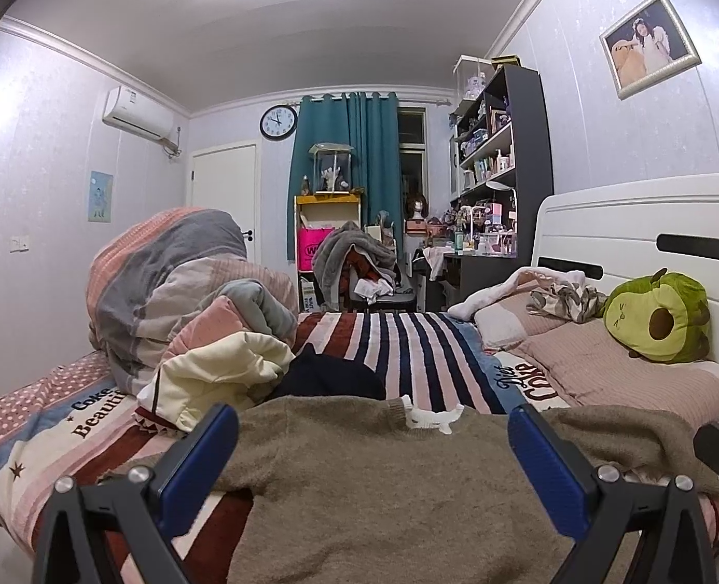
> Tell me how far it is between the brown knit sweater at (376, 491) and the surface at (339, 94).
3.49 metres.
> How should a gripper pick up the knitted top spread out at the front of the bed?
Pinch a fold of the fabric gently and lift slowly so the knit doesn't snag or stretch.
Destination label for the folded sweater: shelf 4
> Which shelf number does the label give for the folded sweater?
Shelf 4
> Need the farther of the dark garment at (329, 375) and the surface at (369, 133) from the camera.
The surface at (369, 133).
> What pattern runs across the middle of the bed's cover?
Stripes
> Judge whether the cream garment at (220, 372) lies more than 0.2 metres away from the camera. Return a boolean.
True
> Who's farther from the camera here, the bunched quilt at (168, 285) or the brown knit sweater at (376, 491)?
The bunched quilt.
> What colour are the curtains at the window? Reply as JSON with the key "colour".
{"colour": "teal"}
